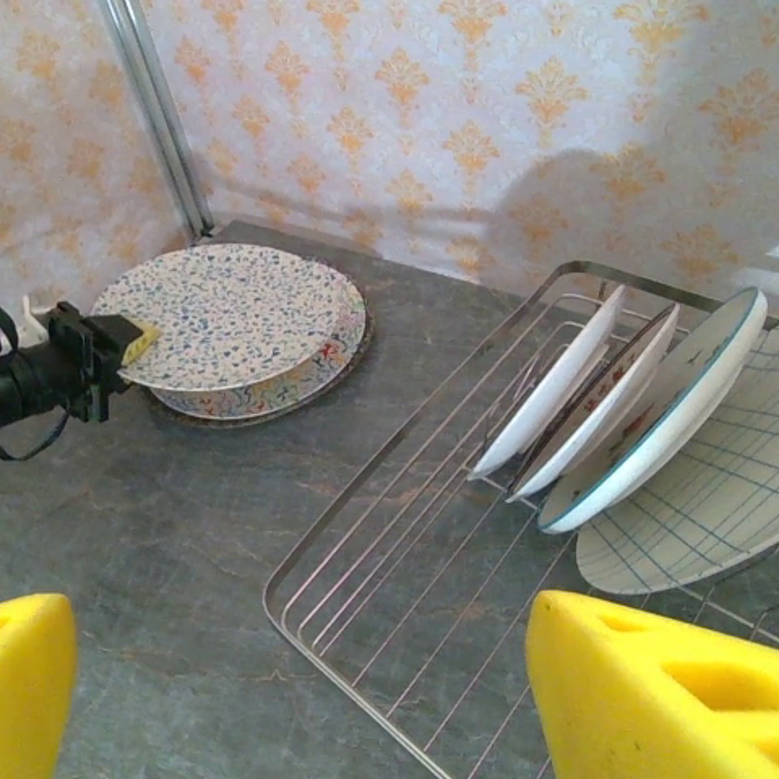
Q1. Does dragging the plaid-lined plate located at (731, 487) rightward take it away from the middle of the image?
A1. yes

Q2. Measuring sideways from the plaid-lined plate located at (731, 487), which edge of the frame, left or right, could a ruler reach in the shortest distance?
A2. right

